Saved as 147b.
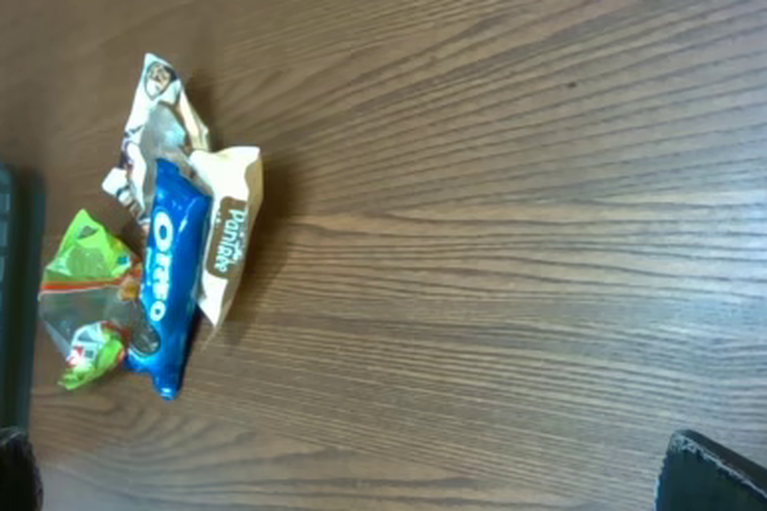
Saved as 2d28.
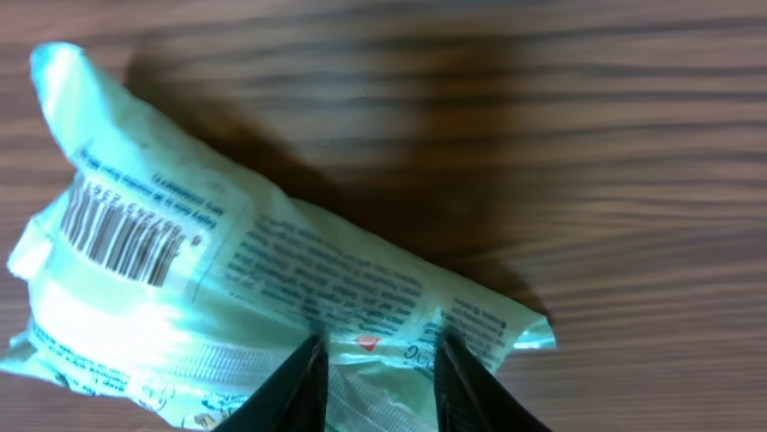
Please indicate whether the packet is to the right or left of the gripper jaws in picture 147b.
left
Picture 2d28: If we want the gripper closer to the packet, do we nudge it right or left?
left
